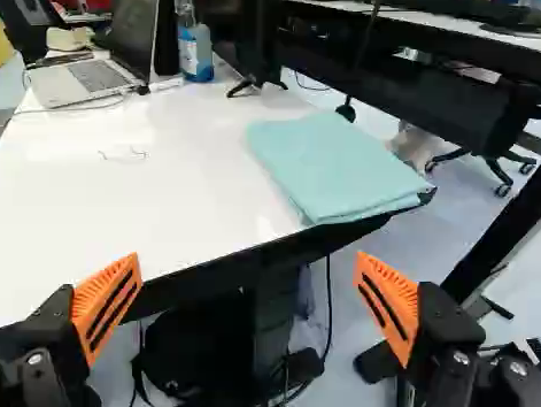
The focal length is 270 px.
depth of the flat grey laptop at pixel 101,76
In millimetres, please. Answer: 647 mm
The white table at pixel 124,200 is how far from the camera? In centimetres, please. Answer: 31.8 cm
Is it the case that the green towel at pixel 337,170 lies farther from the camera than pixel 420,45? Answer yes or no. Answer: no
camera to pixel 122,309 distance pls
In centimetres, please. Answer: 15.4 cm
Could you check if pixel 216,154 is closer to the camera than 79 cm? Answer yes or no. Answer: yes
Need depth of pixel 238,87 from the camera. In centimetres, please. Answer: 61.4 cm
